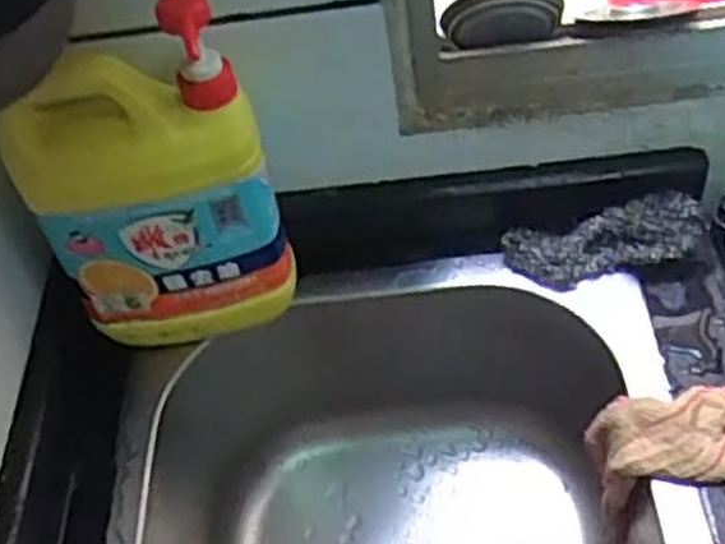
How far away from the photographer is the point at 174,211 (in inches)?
22.80

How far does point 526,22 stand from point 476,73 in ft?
0.151

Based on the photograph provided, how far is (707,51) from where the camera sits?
615mm

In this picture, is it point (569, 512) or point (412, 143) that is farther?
point (569, 512)

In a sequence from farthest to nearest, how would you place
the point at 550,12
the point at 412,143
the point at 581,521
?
1. the point at 581,521
2. the point at 412,143
3. the point at 550,12

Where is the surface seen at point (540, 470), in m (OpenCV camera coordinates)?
(0.150, 0.167, 0.787)

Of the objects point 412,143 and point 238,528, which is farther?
point 238,528

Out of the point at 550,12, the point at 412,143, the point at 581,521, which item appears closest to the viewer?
the point at 550,12

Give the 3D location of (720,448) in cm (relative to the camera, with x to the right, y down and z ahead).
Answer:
(22.0, 10.9, 57.0)

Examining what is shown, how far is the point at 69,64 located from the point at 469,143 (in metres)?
0.276

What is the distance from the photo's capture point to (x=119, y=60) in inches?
21.55

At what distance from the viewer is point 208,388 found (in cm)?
78.1

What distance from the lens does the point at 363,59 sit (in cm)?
60.8

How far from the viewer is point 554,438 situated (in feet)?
2.602

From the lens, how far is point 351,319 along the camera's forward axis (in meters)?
0.779

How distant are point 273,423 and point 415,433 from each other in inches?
4.82

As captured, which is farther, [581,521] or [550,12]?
[581,521]

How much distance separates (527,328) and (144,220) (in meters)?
0.336

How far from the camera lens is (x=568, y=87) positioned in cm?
64.0

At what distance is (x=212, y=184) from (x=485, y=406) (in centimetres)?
35.0

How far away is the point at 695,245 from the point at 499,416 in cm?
22.9

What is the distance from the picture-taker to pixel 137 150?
55.6 cm

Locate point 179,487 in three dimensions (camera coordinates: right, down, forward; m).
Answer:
(-0.147, 0.173, 0.765)
